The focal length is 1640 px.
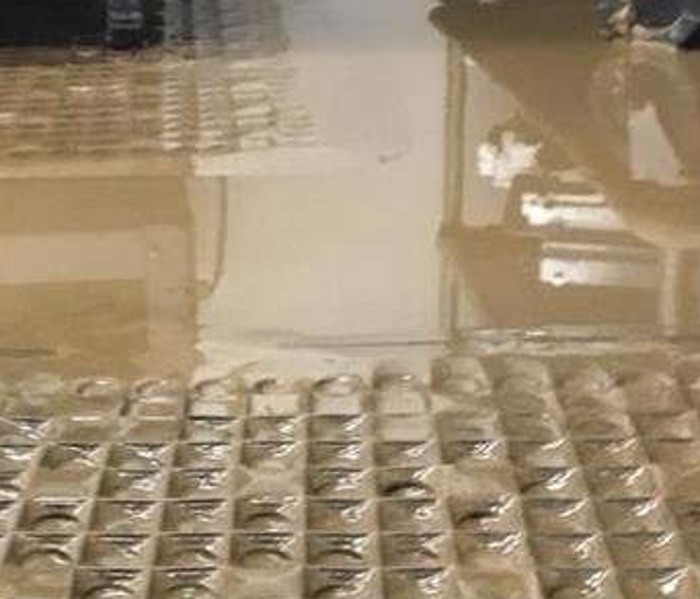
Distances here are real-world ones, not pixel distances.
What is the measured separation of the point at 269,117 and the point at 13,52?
0.57 metres

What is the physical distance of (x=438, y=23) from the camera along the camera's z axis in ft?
8.70

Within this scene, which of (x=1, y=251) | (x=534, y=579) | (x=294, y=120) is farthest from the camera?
(x=294, y=120)

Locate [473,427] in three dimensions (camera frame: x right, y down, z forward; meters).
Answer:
(0.09, 0.09, 1.22)

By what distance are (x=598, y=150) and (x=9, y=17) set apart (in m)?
1.18

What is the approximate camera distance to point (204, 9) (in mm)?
2775

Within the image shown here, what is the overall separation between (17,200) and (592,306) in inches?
25.3

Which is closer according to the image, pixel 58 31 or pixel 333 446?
pixel 333 446

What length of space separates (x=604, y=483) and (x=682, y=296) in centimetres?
38

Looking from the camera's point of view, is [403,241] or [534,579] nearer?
[534,579]

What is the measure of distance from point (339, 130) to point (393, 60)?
1.36ft

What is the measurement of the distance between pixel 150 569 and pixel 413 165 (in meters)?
0.90

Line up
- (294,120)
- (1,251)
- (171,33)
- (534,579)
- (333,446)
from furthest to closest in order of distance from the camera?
(171,33) > (294,120) > (1,251) > (333,446) > (534,579)

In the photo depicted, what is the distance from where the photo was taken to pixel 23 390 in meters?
1.28

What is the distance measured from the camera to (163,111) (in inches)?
81.8

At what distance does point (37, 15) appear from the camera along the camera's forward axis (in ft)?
8.86

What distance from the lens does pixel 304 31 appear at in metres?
2.59

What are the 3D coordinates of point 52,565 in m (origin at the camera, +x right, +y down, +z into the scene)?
(-0.19, 0.17, 1.03)

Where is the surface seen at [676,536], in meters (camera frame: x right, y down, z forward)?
(0.21, 0.15, 1.06)

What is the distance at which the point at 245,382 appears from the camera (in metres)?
1.30

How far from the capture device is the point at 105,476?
1.15 m

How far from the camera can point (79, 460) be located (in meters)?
1.17

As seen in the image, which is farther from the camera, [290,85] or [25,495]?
[290,85]
